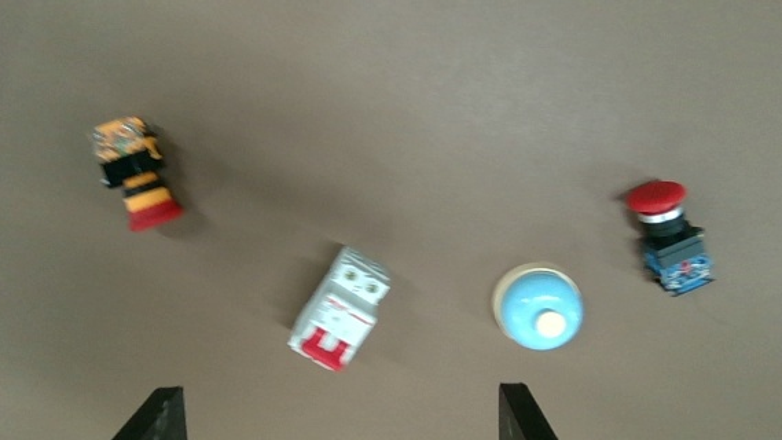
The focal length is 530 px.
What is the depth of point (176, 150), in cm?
39.0
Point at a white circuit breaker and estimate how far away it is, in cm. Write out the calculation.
Position in the image: (338, 318)
Edges: (312, 358), (373, 263)
Span in pixels = sqrt((373 - 312)**2 + (358 - 263)**2) = 113 px
Actual span ~ 7.8 cm
Depth = focal length * actual span / span in pixels = 530 * 7.8 / 113 = 36.6 cm
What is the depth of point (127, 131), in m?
0.361
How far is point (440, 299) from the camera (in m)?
0.415
